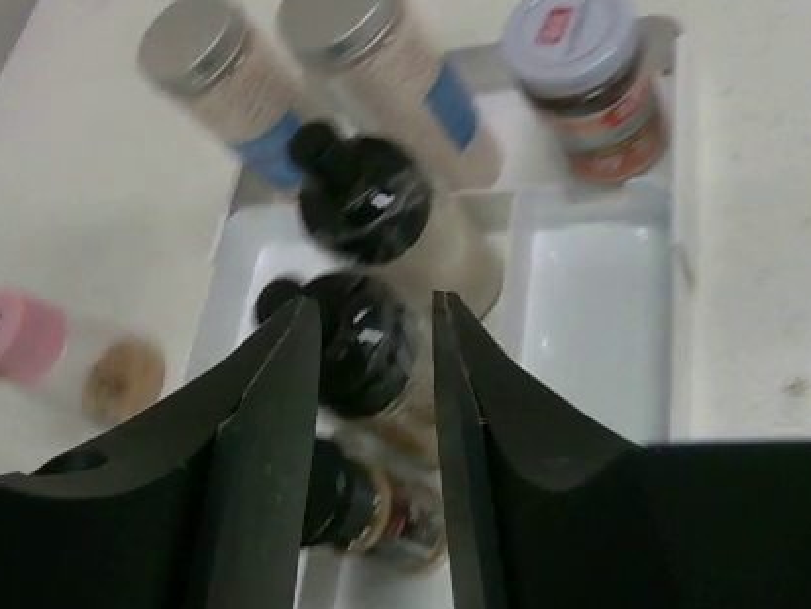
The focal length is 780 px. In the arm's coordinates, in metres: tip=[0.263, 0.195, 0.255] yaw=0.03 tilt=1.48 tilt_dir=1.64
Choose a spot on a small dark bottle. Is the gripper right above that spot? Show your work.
Small dark bottle: at (364, 509)
Going straight down, the gripper lands at: (643, 539)
Gap right in the picture ≈ -0.083 m
Gap up in the picture ≈ 0.002 m
Picture right, in the arm's axes = (cos(yaw), sin(yaw)) = (cos(0.03), sin(0.03)) = (1.000, 0.030)
Picture up, in the arm's axes = (-sin(yaw), cos(yaw)) = (-0.030, 1.000)
Move = gap right × picture right + gap up × picture up = -0.083 × (1.000, 0.030) + 0.002 × (-0.030, 1.000) = (-0.083, 0.000) m
Target = tip + move = (0.263, 0.195) + (-0.083, 0.000) = (0.180, 0.195) m
Length of the move = √((-0.083)² + 0.000²) = 0.083 m
Lined up (within 0.02 m)? 0.083 ≥ 0.02, so no
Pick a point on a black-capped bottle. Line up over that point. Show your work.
Black-capped bottle: at (372, 209)
Going straight down, the gripper lands at: (643, 539)
Gap right in the picture ≈ -0.064 m
Gap up in the picture ≈ 0.114 m
Picture right, in the arm's axes = (cos(yaw), sin(yaw)) = (cos(0.03), sin(0.03)) = (1.000, 0.030)
Picture up, in the arm's axes = (-sin(yaw), cos(yaw)) = (-0.030, 1.000)
Move = gap right × picture right + gap up × picture up = -0.064 × (1.000, 0.030) + 0.114 × (-0.030, 1.000) = (-0.067, 0.112) m
Target = tip + move = (0.263, 0.195) + (-0.067, 0.112) = (0.196, 0.307) m
Length of the move = √((-0.067)² + 0.112²) = 0.131 m
Lined up before moving (within 0.02 m)? 0.131 ≥ 0.02, so no
